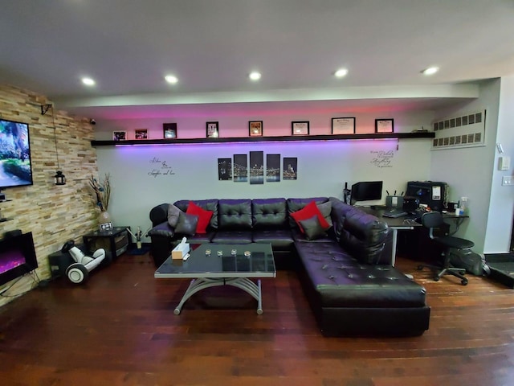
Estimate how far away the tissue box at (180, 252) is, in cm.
253.1
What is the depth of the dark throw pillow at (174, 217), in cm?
358.0
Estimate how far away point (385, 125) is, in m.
3.947
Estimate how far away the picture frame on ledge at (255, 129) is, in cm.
402.3
